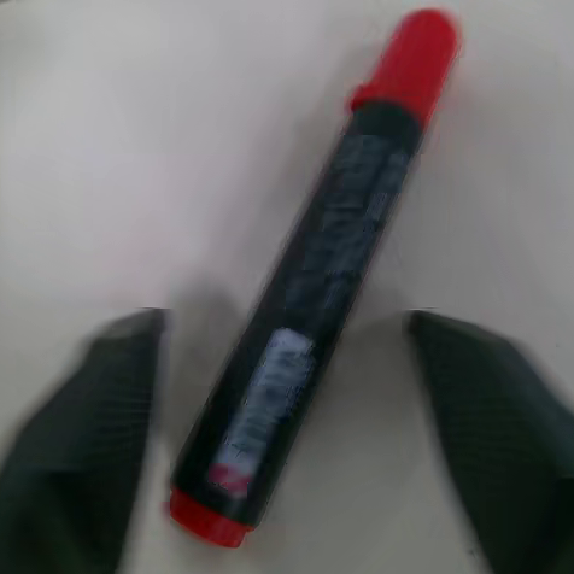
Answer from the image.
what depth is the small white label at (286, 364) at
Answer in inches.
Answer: Looks like 3.5 in.
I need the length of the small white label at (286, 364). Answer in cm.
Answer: About 3.1 cm, I think.
